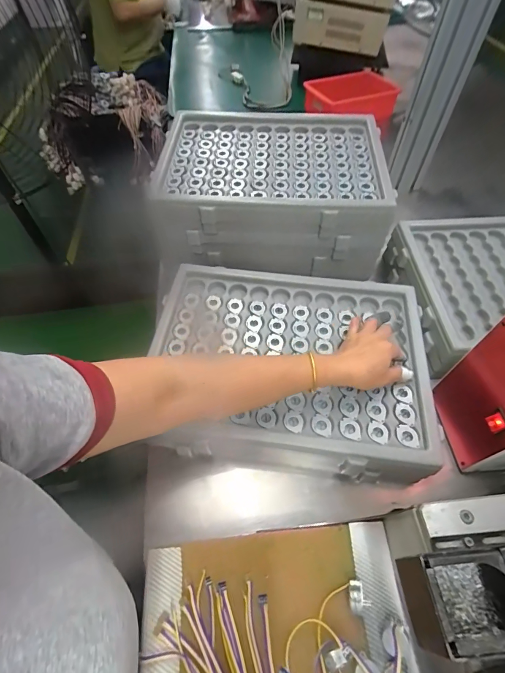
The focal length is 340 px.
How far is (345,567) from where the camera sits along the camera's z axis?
0.364 m

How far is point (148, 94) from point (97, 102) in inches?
12.16

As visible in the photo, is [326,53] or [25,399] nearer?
[25,399]

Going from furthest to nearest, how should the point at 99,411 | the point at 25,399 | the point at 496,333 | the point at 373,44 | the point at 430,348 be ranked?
the point at 373,44, the point at 430,348, the point at 496,333, the point at 99,411, the point at 25,399

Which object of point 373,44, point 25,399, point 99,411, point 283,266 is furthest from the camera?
point 373,44

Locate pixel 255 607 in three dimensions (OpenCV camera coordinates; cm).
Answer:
(0.3, 28.3, 35.2)

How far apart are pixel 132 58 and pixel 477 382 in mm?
2721

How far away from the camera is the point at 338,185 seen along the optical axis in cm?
56.8

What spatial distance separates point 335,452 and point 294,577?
0.455ft

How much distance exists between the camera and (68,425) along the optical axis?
237 millimetres

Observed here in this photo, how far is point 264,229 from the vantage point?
56.7 centimetres

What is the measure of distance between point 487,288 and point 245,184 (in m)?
0.450

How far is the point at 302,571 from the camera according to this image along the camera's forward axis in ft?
1.198

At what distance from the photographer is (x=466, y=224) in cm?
65.8

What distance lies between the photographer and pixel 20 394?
212mm

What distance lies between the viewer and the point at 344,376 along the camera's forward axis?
401 mm

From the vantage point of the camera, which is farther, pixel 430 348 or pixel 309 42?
pixel 309 42

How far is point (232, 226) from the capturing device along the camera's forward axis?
560 millimetres

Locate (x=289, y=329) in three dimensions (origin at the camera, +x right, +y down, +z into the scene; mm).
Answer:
(57, -11, 523)

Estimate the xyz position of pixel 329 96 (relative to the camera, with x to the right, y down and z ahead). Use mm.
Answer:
(260, -812, 1138)

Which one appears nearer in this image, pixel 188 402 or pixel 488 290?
pixel 188 402

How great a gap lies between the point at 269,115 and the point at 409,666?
2.812 ft

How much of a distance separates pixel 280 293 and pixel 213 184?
8.64 inches
